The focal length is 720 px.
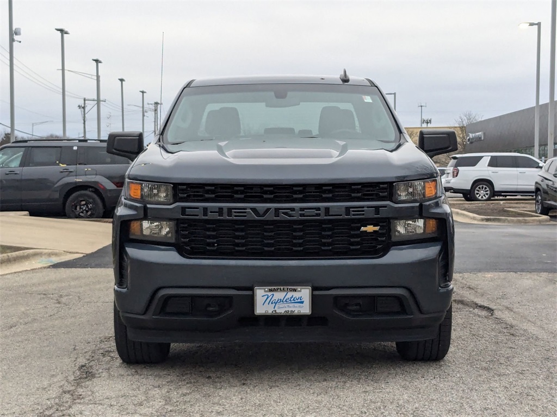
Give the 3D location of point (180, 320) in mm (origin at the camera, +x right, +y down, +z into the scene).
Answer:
(-543, 622, 3992)

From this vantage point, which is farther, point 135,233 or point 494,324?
point 494,324

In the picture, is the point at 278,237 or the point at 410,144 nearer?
the point at 278,237

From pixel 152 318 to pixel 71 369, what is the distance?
0.83 metres

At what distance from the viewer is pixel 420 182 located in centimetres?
405

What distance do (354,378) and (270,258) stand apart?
93 cm

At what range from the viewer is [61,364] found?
15.0 feet

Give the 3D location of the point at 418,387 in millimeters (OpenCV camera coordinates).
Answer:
(787, 1011, 4035)

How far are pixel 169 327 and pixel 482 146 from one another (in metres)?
56.0

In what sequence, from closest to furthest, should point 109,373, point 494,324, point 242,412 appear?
point 242,412, point 109,373, point 494,324

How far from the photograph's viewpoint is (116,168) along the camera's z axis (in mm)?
14883

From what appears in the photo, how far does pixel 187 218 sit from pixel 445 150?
218 centimetres

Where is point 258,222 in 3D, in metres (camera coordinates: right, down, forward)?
(-0.11, 0.08, 3.93)

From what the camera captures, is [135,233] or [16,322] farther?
[16,322]

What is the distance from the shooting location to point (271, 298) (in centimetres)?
388

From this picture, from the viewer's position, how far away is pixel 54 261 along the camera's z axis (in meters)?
9.71

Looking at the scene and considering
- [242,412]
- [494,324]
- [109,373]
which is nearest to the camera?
[242,412]

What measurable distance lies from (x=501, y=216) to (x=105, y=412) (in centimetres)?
1396

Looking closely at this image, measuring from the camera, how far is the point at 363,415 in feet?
11.8

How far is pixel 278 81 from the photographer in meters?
5.71

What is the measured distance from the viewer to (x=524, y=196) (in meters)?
28.5

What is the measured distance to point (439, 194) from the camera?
4.16 metres

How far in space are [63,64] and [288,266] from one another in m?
43.6
